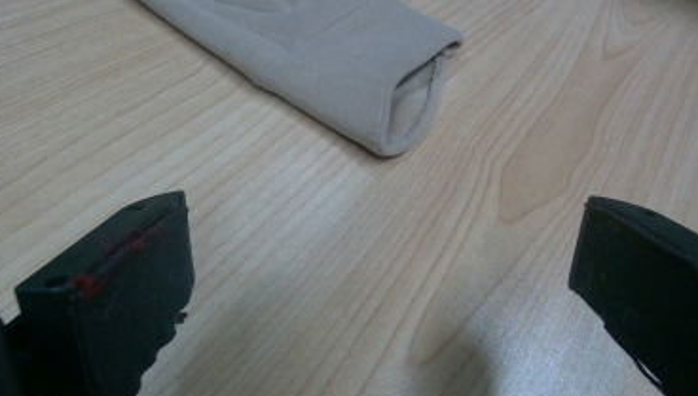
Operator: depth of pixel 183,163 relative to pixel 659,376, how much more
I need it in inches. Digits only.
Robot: 2.5
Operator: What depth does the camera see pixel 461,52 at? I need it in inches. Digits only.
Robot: 7.6
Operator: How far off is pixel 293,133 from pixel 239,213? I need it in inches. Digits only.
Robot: 1.5
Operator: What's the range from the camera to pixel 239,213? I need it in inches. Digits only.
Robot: 5.0
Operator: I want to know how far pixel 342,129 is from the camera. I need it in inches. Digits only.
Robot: 5.9
